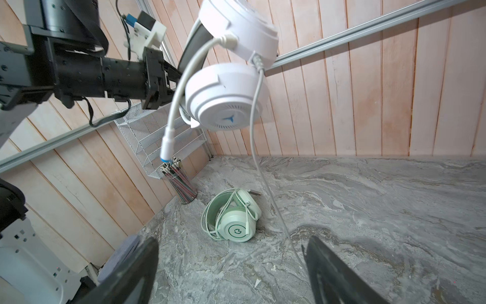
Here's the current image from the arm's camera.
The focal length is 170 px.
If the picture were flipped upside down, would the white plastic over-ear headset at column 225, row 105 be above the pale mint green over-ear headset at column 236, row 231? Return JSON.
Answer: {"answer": "no"}
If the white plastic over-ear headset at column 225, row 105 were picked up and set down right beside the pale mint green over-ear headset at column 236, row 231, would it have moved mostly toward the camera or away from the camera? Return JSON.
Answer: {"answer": "away from the camera"}
